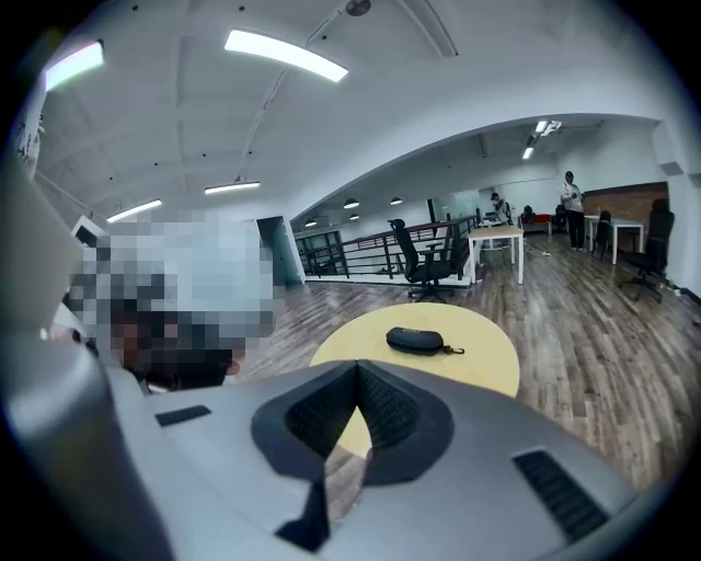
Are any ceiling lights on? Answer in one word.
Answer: Yes
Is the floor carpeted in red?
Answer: No, the floor has a grayish wood-plank look.
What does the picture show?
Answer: A gripper faces a round yellow table with a dark case on it, in a large office-like room with desks, chairs and people in the background.
Between the case at (x=415, y=342) and the spot at pixel (x=461, y=265), which is at greater depth? Use a full sentence.
Answer: Depth comparison of the case at (x=415, y=342) and the spot at pixel (x=461, y=265): the farther is the spot at pixel (x=461, y=265).
